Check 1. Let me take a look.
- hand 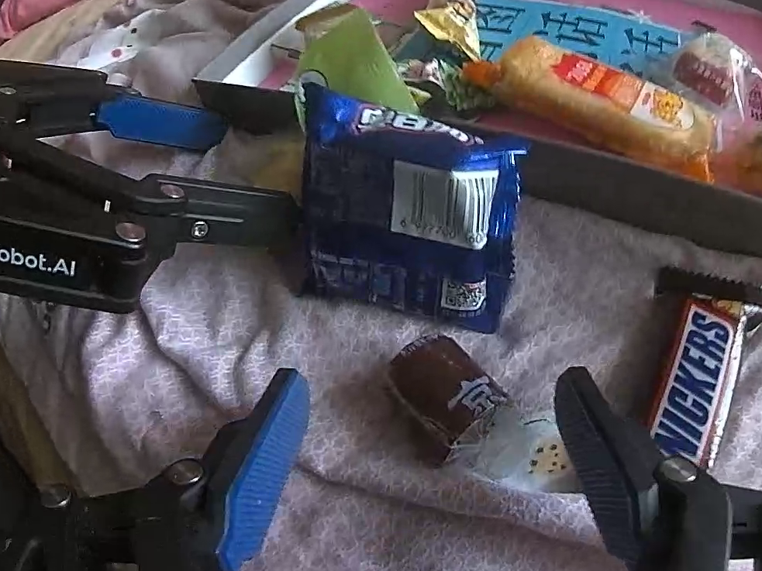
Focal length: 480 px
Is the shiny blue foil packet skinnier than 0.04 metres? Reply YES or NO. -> NO
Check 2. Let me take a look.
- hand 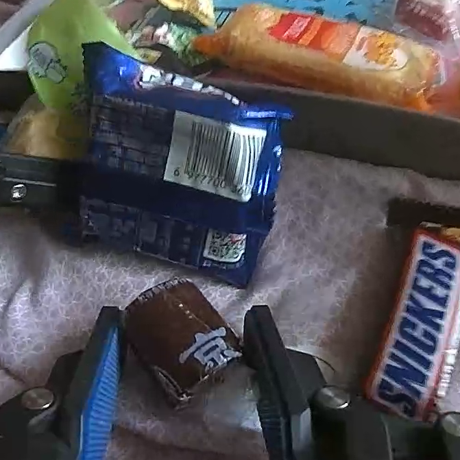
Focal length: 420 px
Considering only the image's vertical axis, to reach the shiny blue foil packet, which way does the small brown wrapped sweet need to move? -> up
